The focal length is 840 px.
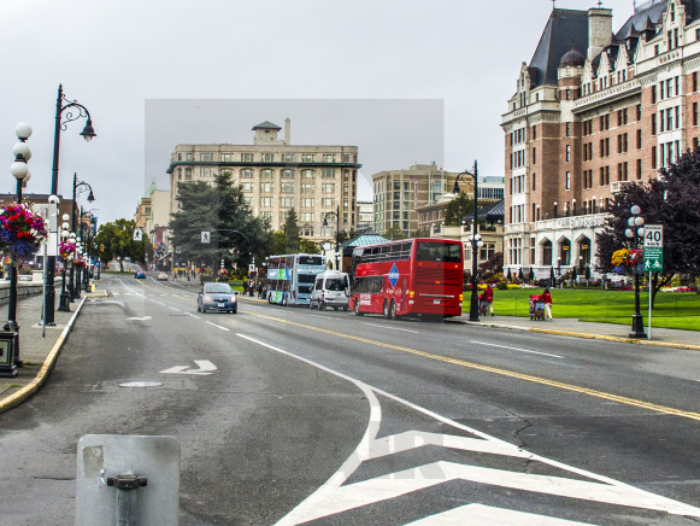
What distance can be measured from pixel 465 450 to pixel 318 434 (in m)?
1.83

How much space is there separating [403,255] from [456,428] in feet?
107

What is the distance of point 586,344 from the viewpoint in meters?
27.0

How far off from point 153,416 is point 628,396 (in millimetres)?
7487

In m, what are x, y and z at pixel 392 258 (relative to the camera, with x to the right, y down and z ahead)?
(2.19, -0.24, 44.77)

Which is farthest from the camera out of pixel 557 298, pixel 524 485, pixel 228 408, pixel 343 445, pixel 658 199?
pixel 557 298

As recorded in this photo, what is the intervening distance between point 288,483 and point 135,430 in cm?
328

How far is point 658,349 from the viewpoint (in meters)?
25.9

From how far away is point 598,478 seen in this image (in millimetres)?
7831

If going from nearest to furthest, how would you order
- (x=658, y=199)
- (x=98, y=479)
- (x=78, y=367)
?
(x=98, y=479) < (x=78, y=367) < (x=658, y=199)

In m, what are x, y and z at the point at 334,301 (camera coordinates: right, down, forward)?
(-1.16, 2.64, 58.89)

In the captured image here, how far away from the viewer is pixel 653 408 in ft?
40.7

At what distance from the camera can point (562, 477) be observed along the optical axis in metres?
7.87

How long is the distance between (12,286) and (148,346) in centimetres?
736

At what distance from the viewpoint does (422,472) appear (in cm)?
797

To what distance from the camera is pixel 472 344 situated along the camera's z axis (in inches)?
979

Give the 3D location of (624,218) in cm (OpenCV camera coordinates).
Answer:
(1712, -279, 5368)

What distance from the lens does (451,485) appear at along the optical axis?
746cm

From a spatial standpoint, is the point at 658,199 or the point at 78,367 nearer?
the point at 78,367

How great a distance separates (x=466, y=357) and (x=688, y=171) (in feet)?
138

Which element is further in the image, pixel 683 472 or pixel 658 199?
pixel 658 199

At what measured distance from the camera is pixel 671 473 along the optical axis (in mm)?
8129

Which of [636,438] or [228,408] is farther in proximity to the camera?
[228,408]
